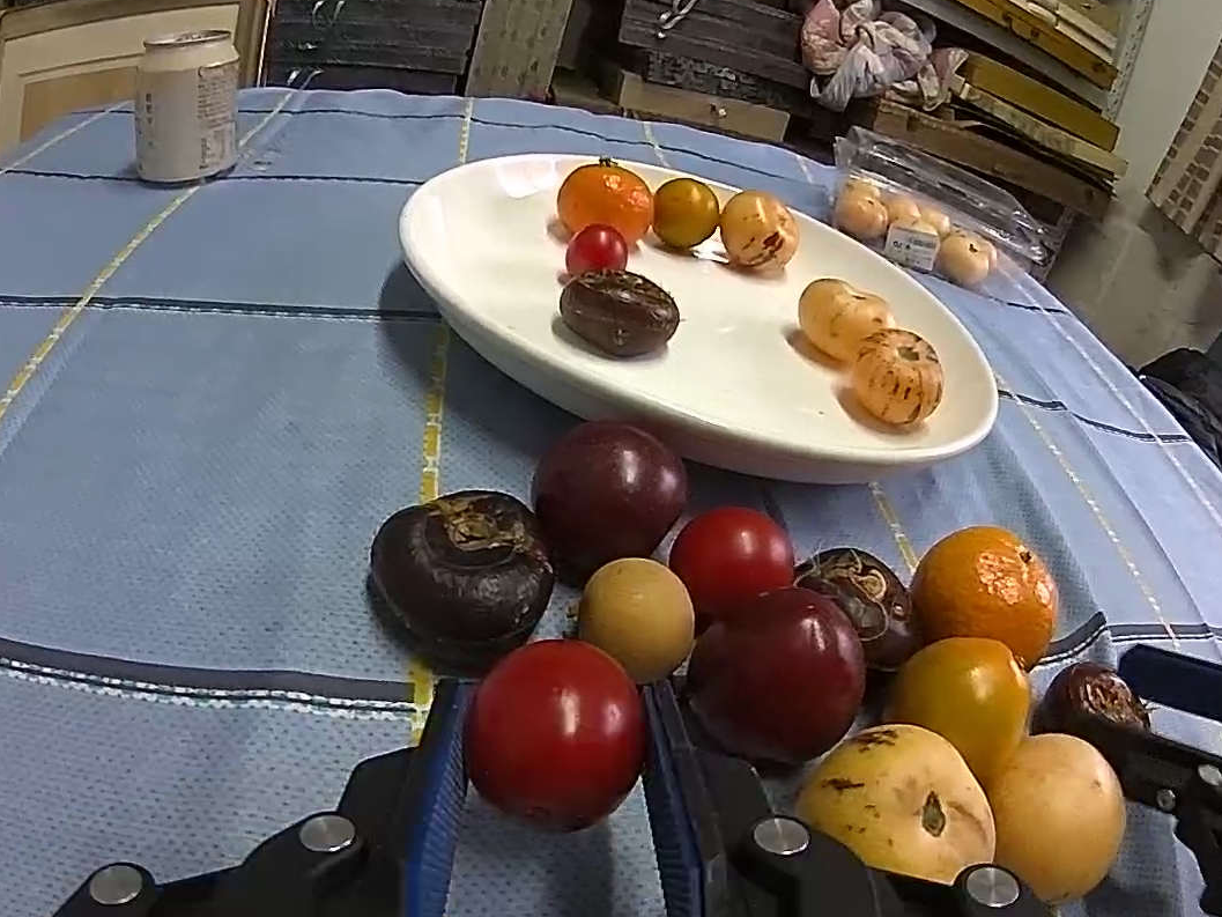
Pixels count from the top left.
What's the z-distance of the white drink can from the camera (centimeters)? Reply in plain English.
31.1 centimeters, roughly.
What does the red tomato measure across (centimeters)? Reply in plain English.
Somewhere near 2.9 centimeters.
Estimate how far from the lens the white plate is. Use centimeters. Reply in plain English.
Around 30.7 centimeters.
